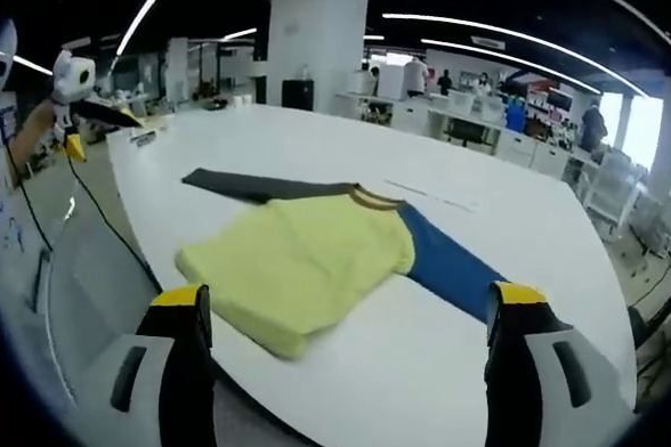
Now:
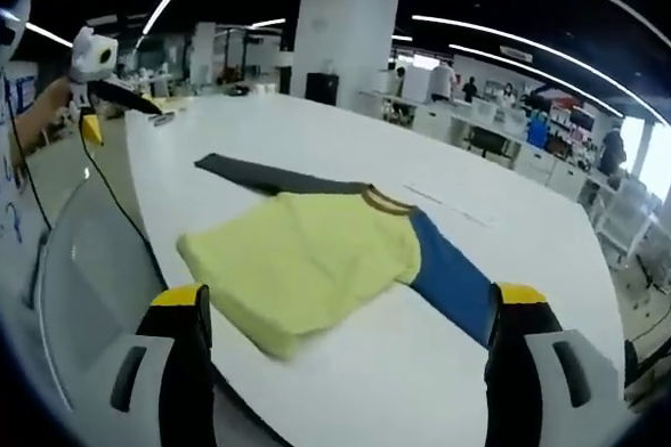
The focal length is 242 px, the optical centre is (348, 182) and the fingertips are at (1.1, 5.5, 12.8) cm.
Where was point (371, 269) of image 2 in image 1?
[367, 264]
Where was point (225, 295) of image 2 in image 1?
[227, 303]
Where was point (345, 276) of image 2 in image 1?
[343, 273]
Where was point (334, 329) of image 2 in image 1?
[338, 325]
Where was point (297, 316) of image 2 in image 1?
[300, 316]
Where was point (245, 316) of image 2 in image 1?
[251, 321]
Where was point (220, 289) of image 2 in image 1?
[221, 298]
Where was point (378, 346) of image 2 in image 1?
[383, 336]
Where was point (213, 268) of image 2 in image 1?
[212, 278]
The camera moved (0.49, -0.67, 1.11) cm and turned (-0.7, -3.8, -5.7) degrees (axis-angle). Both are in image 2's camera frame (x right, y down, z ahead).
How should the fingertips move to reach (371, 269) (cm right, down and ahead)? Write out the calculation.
In image 1: (367, 264)
Lens distortion: small
With the camera's turn undone = (367, 264) rotated by (0.7, 3.8, 5.7) degrees = (375, 264)
Disparity in y = 264 - 269 = -5 px, too small to triangulate
Depth: about 34.6 cm
Right of the camera: about 3.4 cm
Down from the camera: about 13.1 cm
Offset = (right, down, depth) - fingertips = (3.4, 13.1, 34.6) - (1.1, 5.5, 12.8) = (2.3, 7.6, 21.8) cm
Between the fingers? no
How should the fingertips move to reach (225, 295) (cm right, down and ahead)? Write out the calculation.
In image 1: (227, 303)
Lens distortion: too large to triangulate
Depth: about 25.8 cm
Right of the camera: about -15.9 cm
Down from the camera: about 14.7 cm
Offset = (right, down, depth) - fingertips = (-15.9, 14.7, 25.8) - (1.1, 5.5, 12.8) = (-17.0, 9.2, 13.0) cm
Between the fingers? no
